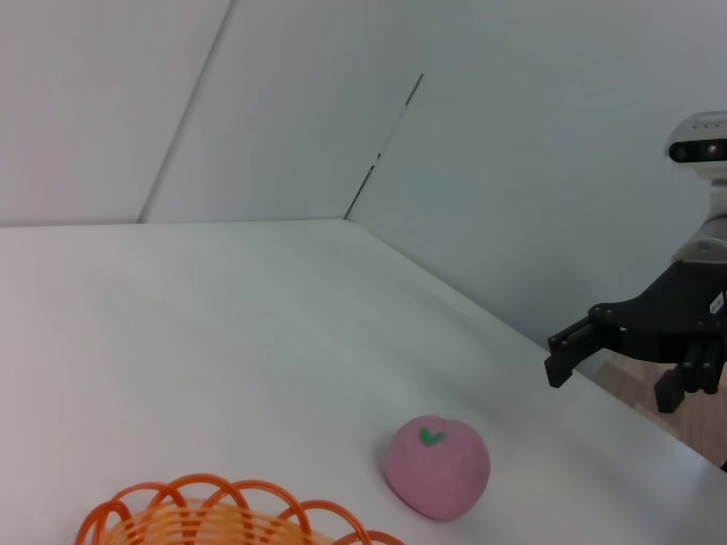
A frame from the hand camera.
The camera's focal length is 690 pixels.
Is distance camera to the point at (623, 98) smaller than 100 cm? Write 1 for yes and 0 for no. 1
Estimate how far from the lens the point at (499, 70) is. About 81.4 cm
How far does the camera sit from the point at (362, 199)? About 90.6 cm
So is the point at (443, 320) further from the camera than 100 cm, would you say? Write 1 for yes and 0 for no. 0
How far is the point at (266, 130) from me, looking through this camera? About 65.6 cm
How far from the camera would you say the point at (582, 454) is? About 60.2 cm
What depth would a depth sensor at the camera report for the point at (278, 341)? About 51.8 cm
